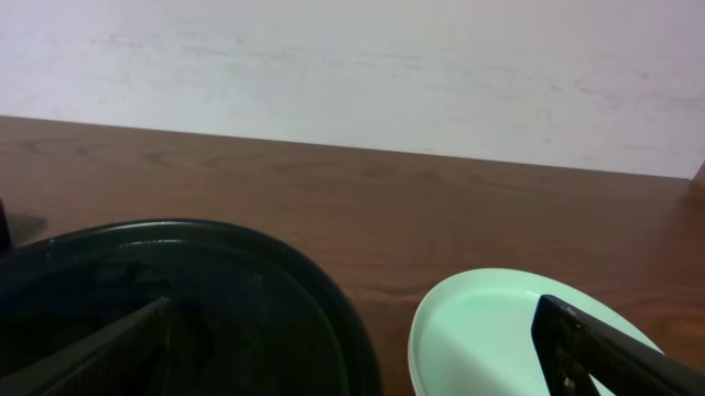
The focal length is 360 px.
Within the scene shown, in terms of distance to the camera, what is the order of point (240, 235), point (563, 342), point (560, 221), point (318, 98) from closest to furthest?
point (563, 342) → point (240, 235) → point (560, 221) → point (318, 98)

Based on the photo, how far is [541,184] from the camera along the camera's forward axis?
1.839ft

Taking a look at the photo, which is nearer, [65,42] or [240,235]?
[240,235]

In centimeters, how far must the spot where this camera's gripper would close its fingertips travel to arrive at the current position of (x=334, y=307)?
21.7

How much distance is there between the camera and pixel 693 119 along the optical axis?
55.3 centimetres

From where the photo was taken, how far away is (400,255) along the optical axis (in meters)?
0.386

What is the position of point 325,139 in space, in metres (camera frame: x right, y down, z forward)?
(-0.040, -0.098, 0.610)

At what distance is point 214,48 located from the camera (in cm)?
54.3

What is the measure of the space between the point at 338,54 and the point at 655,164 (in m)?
0.560

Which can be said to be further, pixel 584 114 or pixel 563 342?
pixel 584 114

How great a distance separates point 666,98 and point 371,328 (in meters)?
0.585

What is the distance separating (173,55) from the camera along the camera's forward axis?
552mm

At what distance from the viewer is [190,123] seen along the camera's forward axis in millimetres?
610

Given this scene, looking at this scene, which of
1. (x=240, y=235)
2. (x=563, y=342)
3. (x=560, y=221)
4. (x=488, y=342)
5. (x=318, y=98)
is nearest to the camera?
(x=563, y=342)

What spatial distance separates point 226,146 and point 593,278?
1.781 feet

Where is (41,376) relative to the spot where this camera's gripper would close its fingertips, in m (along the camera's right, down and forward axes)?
(-0.050, -0.006, -0.037)

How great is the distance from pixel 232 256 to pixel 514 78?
0.476m

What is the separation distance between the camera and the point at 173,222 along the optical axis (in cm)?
37.3

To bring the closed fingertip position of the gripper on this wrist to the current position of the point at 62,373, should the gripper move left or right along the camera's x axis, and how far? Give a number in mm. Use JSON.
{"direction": "left", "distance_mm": 48}

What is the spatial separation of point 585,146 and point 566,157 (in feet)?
0.105

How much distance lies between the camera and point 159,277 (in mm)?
328

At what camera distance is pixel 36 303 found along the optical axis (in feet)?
0.946

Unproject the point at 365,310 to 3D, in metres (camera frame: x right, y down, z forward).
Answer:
(0.014, 0.101, 0.317)

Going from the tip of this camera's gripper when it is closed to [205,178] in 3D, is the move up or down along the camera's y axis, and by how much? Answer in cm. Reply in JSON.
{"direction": "up", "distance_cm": 6.0}

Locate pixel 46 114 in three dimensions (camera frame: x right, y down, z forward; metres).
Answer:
(-0.534, -0.144, 0.625)

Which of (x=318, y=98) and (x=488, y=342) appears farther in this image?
(x=318, y=98)

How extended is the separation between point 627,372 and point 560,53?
0.574 metres
